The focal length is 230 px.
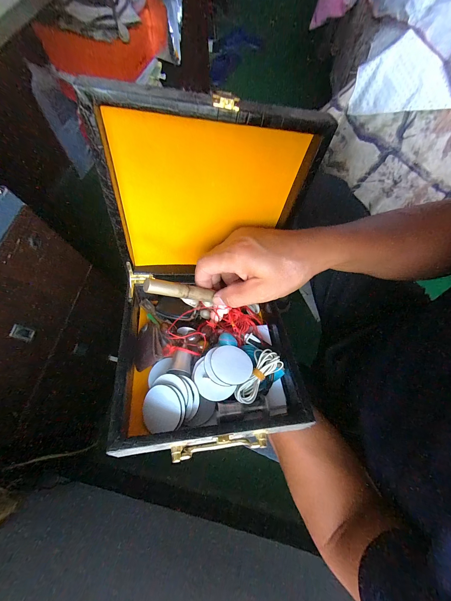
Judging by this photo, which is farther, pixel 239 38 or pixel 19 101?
pixel 239 38

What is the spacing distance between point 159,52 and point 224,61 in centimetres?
38.0

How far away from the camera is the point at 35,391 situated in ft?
1.396

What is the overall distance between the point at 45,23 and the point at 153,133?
1.113 meters

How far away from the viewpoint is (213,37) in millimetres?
1065

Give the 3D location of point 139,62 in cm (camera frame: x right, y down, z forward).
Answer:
(-35.8, -99.8, 97.6)

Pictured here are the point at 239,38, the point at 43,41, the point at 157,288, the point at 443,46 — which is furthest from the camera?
the point at 239,38

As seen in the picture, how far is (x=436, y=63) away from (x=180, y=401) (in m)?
0.677

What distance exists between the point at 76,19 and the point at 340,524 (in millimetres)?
1416

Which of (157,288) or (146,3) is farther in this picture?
(146,3)

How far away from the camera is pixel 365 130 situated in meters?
0.491

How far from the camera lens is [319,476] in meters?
0.273

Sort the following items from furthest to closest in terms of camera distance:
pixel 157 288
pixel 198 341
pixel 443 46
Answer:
pixel 443 46 > pixel 198 341 > pixel 157 288

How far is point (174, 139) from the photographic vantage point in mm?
202

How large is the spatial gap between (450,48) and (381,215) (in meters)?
0.387

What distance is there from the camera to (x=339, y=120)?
1.681ft

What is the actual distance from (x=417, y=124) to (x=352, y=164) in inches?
4.61

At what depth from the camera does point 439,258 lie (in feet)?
0.895

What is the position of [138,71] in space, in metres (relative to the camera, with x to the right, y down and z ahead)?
(-0.370, -0.980, 0.996)

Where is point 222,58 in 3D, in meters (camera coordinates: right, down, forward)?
(-0.016, -1.228, 1.185)

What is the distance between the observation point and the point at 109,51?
0.856 m

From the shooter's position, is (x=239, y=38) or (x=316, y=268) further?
(x=239, y=38)

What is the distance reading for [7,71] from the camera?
371 mm
